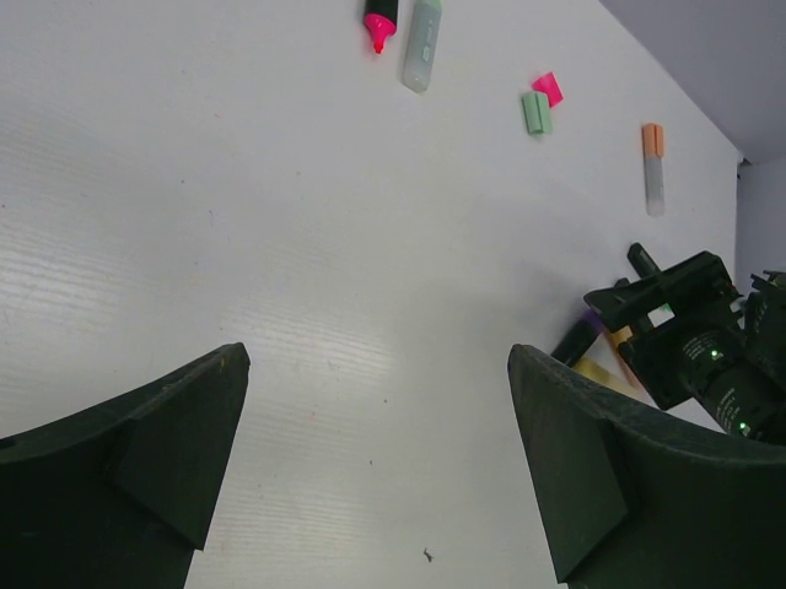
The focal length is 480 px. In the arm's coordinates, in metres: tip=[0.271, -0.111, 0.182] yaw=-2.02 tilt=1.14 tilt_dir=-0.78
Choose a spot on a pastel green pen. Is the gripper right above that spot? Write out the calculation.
Pastel green pen: at (419, 74)
Where the gripper would land: (223, 363)
Gap right in the picture ~ 0.142 m
Gap up in the picture ~ 0.235 m
Picture right, in the arm's axes = (cos(yaw), sin(yaw)) = (cos(-2.02), sin(-2.02)) = (-0.434, -0.901)
Picture up, in the arm's axes = (-sin(yaw), cos(yaw)) = (0.901, -0.434)
Move = gap right * picture right + gap up * picture up = 0.142 * (-0.434, -0.901) + 0.235 * (0.901, -0.434) = (0.150, -0.230) m
New position = tip + move = (0.271, -0.111) + (0.150, -0.230) = (0.421, -0.341) m
Length of the move = sqrt(0.150**2 + (-0.230)**2) = 0.275 m
Lined up (within 0.02 m)? 0.275 >= 0.02, so no
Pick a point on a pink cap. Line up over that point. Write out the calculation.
Pink cap: at (547, 85)
Where the gripper would land: (223, 363)
Gap right in the picture ~ 0.301 m
Gap up in the picture ~ 0.279 m
Picture right, in the arm's axes = (cos(yaw), sin(yaw)) = (cos(-2.02), sin(-2.02)) = (-0.434, -0.901)
Picture up, in the arm's axes = (-sin(yaw), cos(yaw)) = (0.901, -0.434)
Move = gap right * picture right + gap up * picture up = 0.301 * (-0.434, -0.901) + 0.279 * (0.901, -0.434) = (0.121, -0.392) m
New position = tip + move = (0.271, -0.111) + (0.121, -0.392) = (0.392, -0.503) m
Length of the move = sqrt(0.121**2 + (-0.392)**2) = 0.410 m
Lined up to begin with (within 0.02 m)? 0.410 >= 0.02, so no
